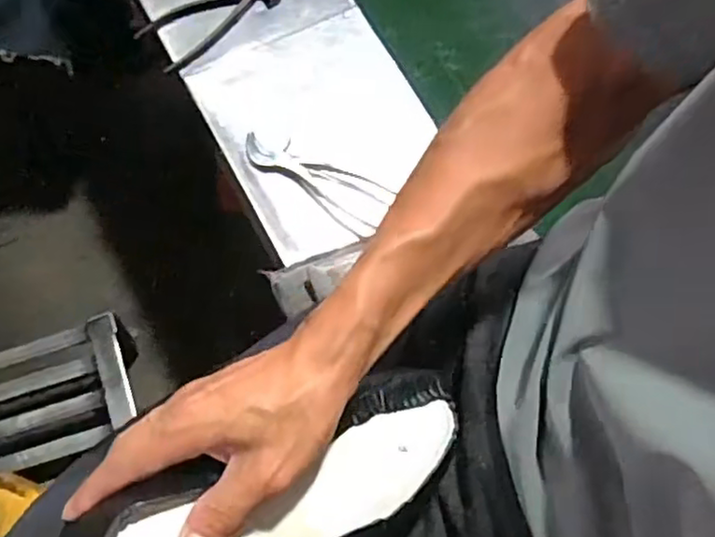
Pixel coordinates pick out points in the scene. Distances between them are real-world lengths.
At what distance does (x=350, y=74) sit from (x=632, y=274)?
19.62 inches

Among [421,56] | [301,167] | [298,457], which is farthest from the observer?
[421,56]

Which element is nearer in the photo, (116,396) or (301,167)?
(301,167)

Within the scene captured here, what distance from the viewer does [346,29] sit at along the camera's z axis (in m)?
0.786

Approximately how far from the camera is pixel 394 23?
33.87 inches

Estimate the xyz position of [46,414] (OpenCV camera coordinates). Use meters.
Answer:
(-0.507, 0.237, 1.008)

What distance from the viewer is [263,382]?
0.347 meters

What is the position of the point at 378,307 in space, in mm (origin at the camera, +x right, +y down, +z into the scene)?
(8, 21, 365)

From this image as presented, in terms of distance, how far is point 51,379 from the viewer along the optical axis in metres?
1.025

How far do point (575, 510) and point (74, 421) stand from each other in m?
0.870

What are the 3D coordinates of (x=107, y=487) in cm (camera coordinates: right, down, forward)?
(-13.6, 11.8, 34.1)

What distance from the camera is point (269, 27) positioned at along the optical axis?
768 millimetres

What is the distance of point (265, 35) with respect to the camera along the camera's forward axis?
767 mm

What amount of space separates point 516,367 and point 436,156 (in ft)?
0.460

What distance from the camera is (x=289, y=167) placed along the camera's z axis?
70.7cm

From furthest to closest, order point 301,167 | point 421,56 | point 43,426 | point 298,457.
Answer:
1. point 43,426
2. point 421,56
3. point 301,167
4. point 298,457

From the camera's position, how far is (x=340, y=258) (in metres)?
0.647

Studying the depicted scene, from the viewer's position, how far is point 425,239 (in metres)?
0.374

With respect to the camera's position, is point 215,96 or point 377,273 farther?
point 215,96

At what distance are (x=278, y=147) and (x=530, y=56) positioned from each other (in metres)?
0.362

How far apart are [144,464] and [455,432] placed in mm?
226

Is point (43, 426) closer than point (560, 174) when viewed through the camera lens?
No

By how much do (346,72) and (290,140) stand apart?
4.74 inches
